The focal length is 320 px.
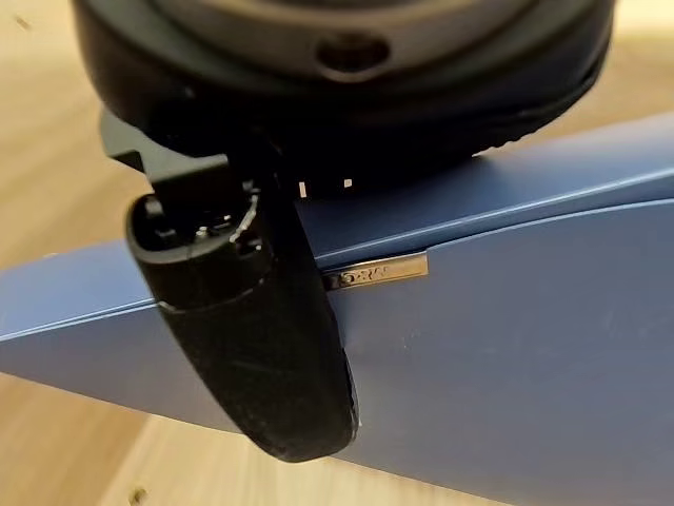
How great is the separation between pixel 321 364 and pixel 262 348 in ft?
0.052

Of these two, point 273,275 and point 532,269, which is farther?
point 532,269

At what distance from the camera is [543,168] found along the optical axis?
0.086 metres

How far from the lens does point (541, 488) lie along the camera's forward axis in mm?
140

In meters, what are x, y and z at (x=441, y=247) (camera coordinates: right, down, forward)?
(0.027, -0.004, 0.082)

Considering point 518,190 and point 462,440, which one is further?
point 462,440

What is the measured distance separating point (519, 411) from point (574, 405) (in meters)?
0.020

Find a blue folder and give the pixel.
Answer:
(507, 349)

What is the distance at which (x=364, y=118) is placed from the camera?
0.058 meters

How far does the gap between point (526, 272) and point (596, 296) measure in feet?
0.084

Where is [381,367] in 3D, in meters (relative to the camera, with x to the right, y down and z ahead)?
(0.015, 0.034, 0.105)

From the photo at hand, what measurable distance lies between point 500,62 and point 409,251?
44 millimetres

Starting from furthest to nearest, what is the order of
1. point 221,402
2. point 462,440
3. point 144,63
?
1. point 462,440
2. point 221,402
3. point 144,63

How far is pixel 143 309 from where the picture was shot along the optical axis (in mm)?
100

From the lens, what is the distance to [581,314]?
9.8 cm

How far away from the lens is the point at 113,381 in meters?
0.110

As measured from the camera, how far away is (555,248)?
0.277 feet

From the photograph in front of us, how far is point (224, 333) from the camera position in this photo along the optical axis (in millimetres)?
66
